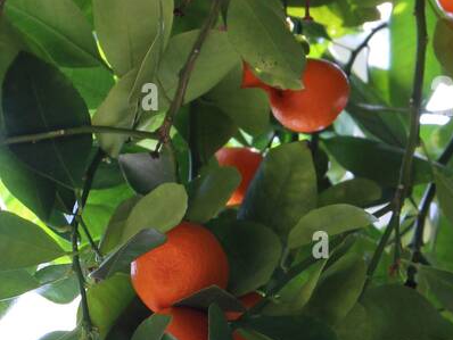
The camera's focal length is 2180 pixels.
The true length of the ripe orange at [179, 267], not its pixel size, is 0.038 m.
